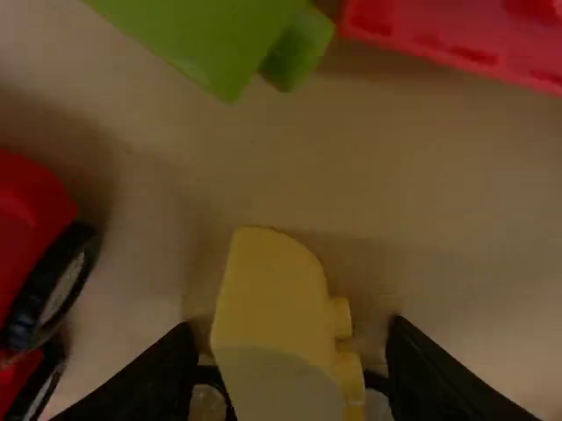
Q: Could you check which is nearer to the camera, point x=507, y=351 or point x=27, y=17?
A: point x=27, y=17
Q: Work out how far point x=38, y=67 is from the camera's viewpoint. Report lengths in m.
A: 0.064 m
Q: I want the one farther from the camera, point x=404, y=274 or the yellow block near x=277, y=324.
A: point x=404, y=274
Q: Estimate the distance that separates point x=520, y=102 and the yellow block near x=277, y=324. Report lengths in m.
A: 0.063 m
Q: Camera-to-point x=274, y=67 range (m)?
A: 0.039 m
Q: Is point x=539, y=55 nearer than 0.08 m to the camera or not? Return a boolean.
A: true
